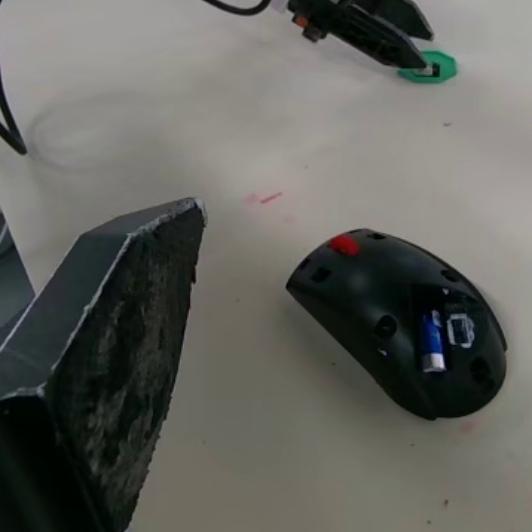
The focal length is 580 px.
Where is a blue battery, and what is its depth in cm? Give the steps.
Location: (431, 339)
Edge pixels: (433, 311), (433, 372)
Size in the image = 372 - 311 = 61 px
Real size ≈ 2.4 cm
Depth = focal length · real size / size in the image = 580 · 2.4 / 61 = 22.8 cm
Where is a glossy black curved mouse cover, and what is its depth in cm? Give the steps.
Location: (396, 303)
Edge pixels: (333, 239), (489, 401)
Size in the image = √((489 - 333)² + (401 - 239)²) = 225 px
Real size ≈ 9.8 cm
Depth = focal length · real size / size in the image = 580 · 9.8 / 225 = 25.3 cm
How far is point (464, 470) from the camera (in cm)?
21.4
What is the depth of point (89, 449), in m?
0.061
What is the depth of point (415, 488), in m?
0.210
